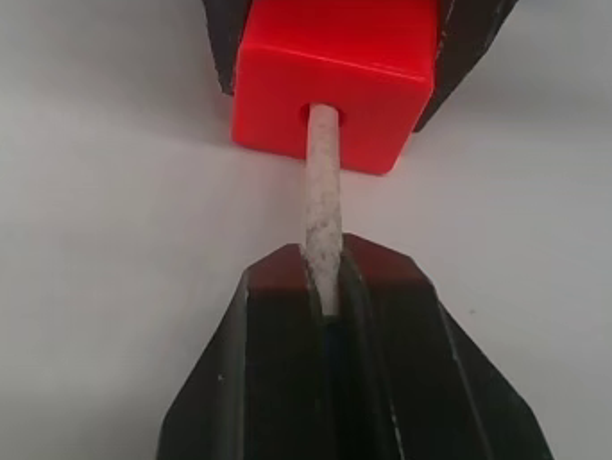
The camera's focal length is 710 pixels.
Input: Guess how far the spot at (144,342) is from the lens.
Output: 0.104 m
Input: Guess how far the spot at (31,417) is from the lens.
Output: 0.097 m
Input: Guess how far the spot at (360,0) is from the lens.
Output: 0.106 m
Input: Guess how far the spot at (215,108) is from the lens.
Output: 0.123 m
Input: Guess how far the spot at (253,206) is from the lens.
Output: 0.116 m
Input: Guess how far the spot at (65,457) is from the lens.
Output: 0.096 m
